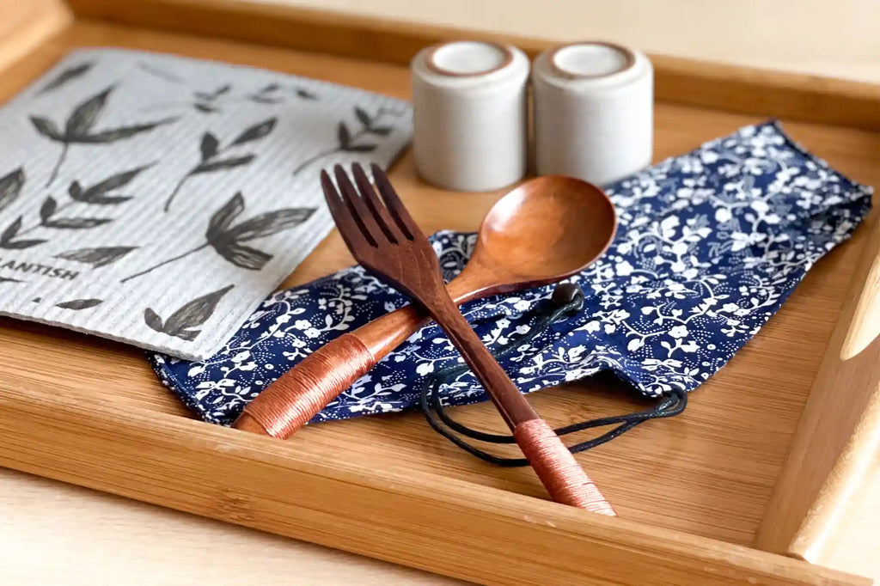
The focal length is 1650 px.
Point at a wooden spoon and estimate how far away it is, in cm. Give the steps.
Position in the image: (495, 267)
Edges: (239, 429), (602, 193)
Size in pixels = √((602 − 239)² + (429 − 193)²) = 433 px
Actual size ≈ 17.2 cm
Distance from the camera = focal length × actual size ÷ size in pixels = 1650 × 17.2 ÷ 433 = 65.5 cm
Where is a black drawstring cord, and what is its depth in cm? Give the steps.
Position in the image: (563, 309)
Edges: (424, 407), (685, 392)
Size in pixels = √((685 − 424)² + (407 − 392)²) = 261 px
Actual size ≈ 9.5 cm
Distance from the camera = focal length × actual size ÷ size in pixels = 1650 × 9.5 ÷ 261 = 60.1 cm
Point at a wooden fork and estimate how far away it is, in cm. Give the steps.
Position in the image: (427, 288)
Edges: (334, 169), (598, 512)
Size in pixels = √((598 − 334)² + (512 − 169)²) = 433 px
Actual size ≈ 16.4 cm
Distance from the camera = focal length × actual size ÷ size in pixels = 1650 × 16.4 ÷ 433 = 62.5 cm
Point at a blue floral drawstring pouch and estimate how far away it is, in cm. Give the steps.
Position in the image: (626, 313)
Edges: (187, 402), (869, 207)
Size in pixels = √((869 − 187)² + (402 − 207)²) = 709 px
Actual size ≈ 27.7 cm
Distance from the camera = focal length × actual size ÷ size in pixels = 1650 × 27.7 ÷ 709 = 64.5 cm
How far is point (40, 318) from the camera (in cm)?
64.5
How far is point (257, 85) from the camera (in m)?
0.83
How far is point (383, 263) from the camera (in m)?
0.64
